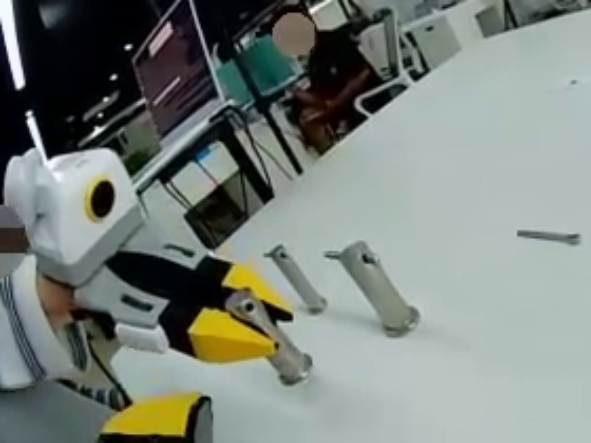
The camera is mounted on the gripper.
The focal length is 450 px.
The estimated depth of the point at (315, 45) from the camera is 238.6 cm.
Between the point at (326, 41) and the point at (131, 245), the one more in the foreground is the point at (131, 245).
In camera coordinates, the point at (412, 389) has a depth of 23.2 cm.
